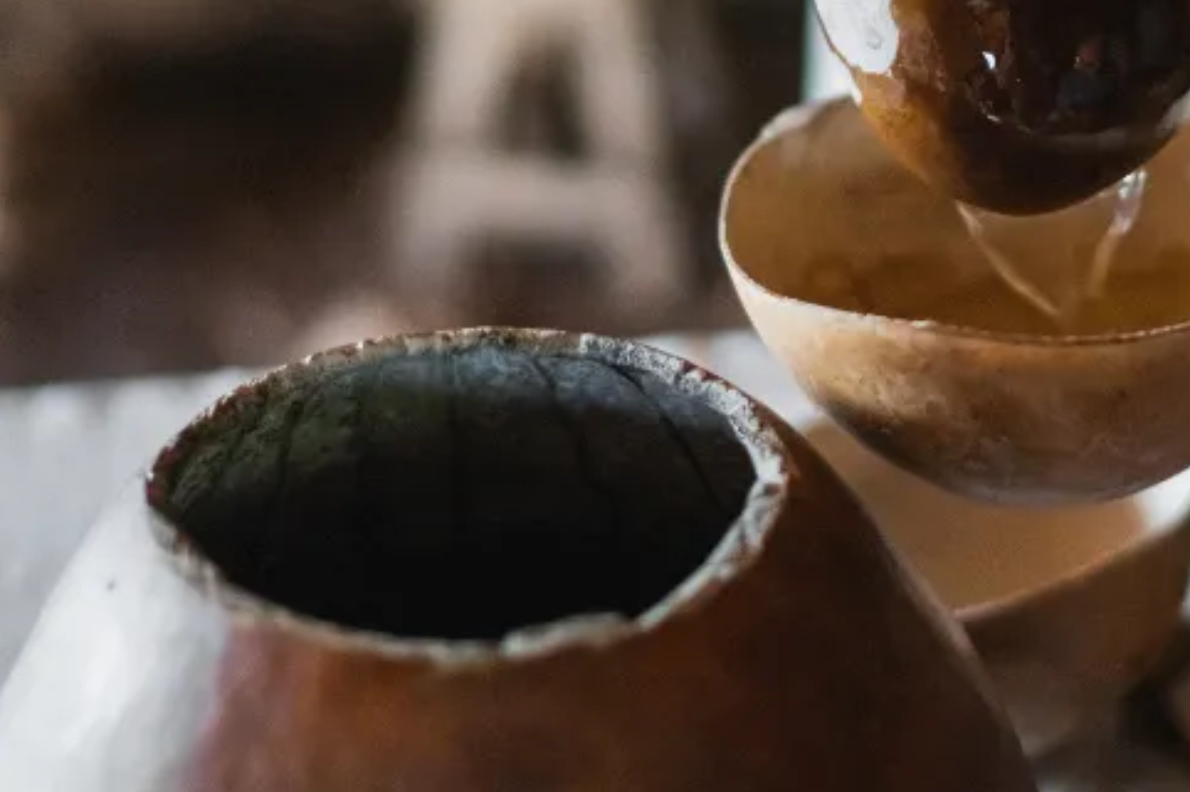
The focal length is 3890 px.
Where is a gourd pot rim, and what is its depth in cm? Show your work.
Location: (519, 640)
Edge pixels: (151, 514), (791, 479)
Size in pixels = sqrt((791 - 151)^2 + (514 - 479)^2) = 641 px
True size: about 13.2 cm
Depth = focal length * true size / size in pixels = 3890 * 13.2 / 641 = 80.1 cm
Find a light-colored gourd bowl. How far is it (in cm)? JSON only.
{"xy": [1008, 376], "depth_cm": 86.2}
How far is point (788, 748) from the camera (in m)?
0.776
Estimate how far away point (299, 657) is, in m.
0.762
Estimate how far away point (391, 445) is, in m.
0.866
